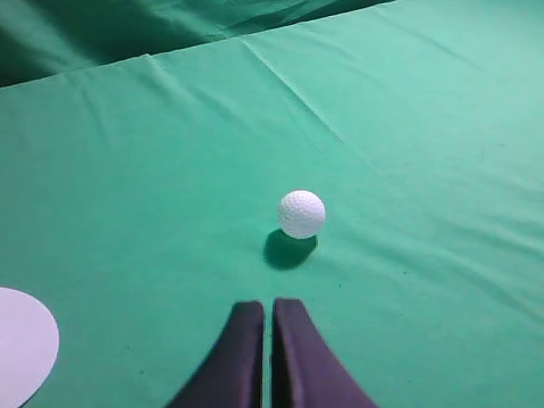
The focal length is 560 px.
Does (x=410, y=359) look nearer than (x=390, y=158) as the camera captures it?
Yes

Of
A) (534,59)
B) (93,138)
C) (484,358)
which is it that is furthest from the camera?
(534,59)

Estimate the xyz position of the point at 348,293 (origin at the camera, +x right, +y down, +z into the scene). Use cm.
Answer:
(5.7, 6.7, 41.9)

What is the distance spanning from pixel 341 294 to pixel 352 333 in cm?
3.5

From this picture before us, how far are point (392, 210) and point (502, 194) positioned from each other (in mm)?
101

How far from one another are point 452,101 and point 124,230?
384 mm

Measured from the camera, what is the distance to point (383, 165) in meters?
0.539

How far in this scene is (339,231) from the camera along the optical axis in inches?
18.48

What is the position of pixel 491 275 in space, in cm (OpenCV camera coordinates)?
(16.5, 5.4, 42.8)

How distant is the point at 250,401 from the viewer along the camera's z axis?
0.080 metres

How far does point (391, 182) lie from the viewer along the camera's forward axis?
519 mm

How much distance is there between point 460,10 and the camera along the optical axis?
822mm

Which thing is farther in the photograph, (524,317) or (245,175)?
(245,175)

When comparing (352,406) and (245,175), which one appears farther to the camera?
(245,175)

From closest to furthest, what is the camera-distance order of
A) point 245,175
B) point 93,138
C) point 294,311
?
point 294,311 < point 245,175 < point 93,138

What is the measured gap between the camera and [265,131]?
59.0 centimetres

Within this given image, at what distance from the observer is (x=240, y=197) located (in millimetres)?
508

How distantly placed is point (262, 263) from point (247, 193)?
0.089 meters

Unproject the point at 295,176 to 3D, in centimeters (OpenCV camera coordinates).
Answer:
(2.3, -2.6, 52.9)

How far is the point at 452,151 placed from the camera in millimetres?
552

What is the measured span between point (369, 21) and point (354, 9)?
0.265ft

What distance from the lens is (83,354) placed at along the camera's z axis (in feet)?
1.263

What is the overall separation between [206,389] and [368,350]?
31.7 cm
